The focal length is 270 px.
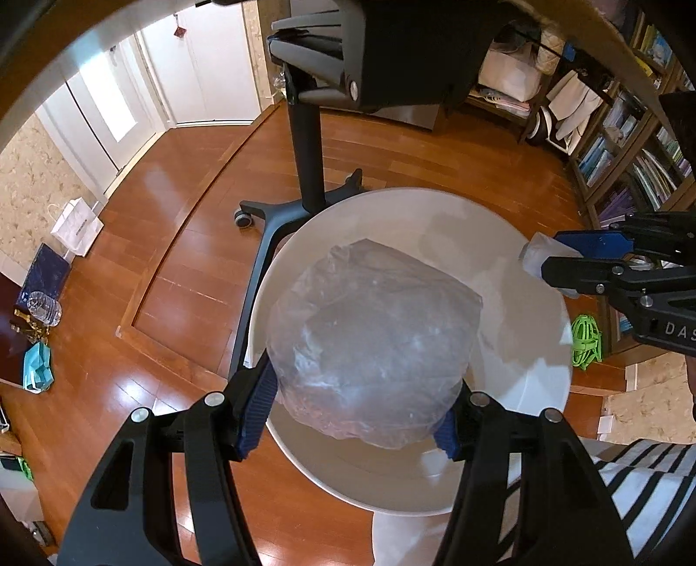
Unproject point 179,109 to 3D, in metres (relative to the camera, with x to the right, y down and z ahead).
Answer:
(-1.112, -1.172, 1.252)

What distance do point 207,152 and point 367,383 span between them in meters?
1.52

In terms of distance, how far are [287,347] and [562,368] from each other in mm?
230

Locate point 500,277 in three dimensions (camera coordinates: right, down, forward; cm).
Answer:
(15.4, -0.6, 23.4)

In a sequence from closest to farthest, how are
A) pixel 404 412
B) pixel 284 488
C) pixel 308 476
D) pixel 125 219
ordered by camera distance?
1. pixel 404 412
2. pixel 308 476
3. pixel 284 488
4. pixel 125 219

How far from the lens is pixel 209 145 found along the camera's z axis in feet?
3.98

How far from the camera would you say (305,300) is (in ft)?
0.32

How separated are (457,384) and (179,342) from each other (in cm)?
86.2

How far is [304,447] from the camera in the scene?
0.527 ft

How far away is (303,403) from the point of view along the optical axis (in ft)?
0.30

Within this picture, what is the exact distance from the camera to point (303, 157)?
47.6 centimetres

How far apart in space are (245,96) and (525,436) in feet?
5.41

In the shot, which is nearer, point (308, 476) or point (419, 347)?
point (419, 347)

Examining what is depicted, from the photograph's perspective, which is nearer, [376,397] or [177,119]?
[376,397]

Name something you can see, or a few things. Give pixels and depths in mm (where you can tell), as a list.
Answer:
- crumpled clear plastic bag [373,353]
- round white trash bin [539,391]: 183 mm

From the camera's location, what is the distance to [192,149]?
47.44 inches

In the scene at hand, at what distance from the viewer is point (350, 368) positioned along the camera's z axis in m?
0.08

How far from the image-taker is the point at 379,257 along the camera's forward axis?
103 mm
